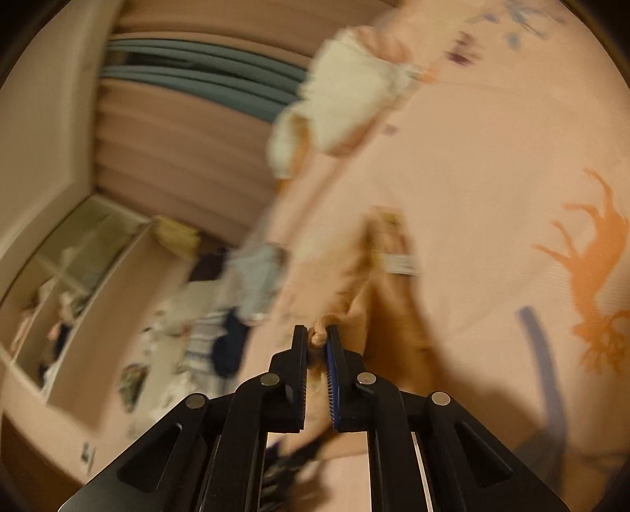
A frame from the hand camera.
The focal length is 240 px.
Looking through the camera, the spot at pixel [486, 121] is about 5 inches away.
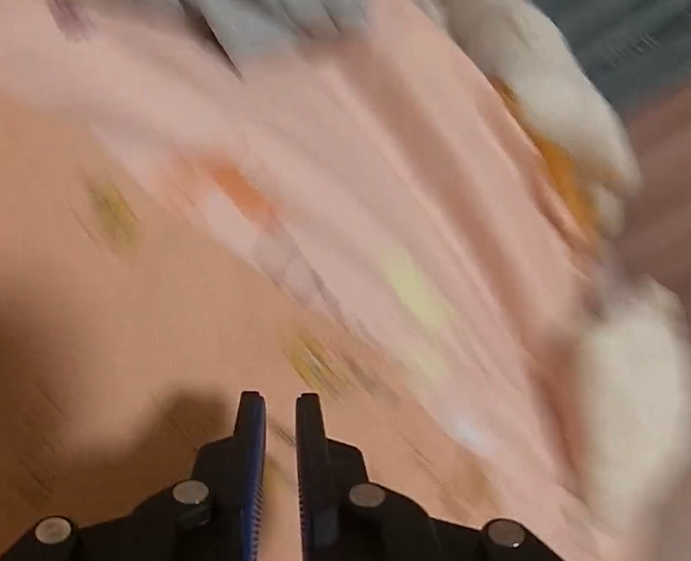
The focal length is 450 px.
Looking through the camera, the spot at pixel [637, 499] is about 17 inches away.
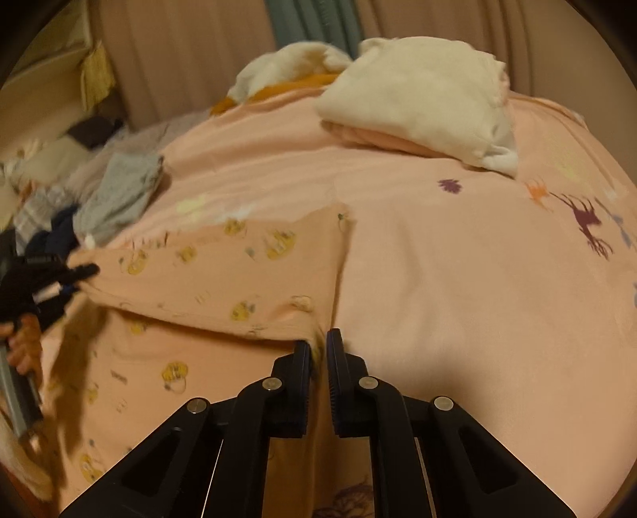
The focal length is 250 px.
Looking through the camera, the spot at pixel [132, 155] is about 17 inches away.
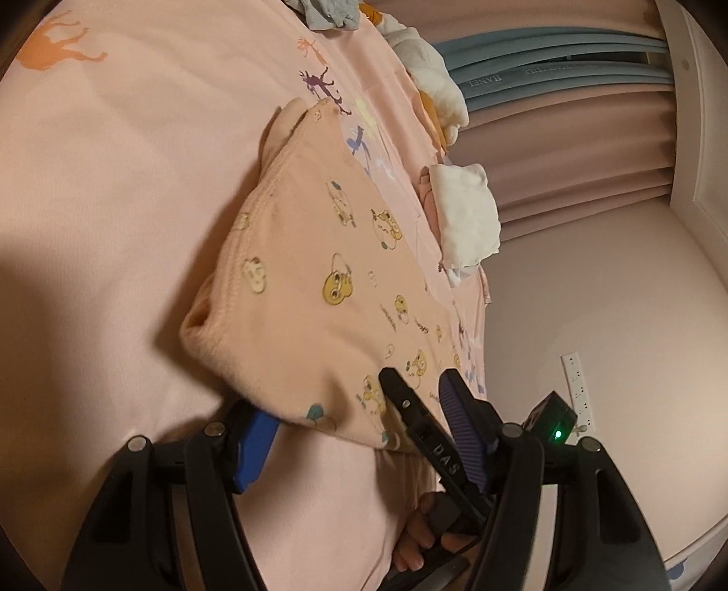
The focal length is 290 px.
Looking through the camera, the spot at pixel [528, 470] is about 2 inches away.
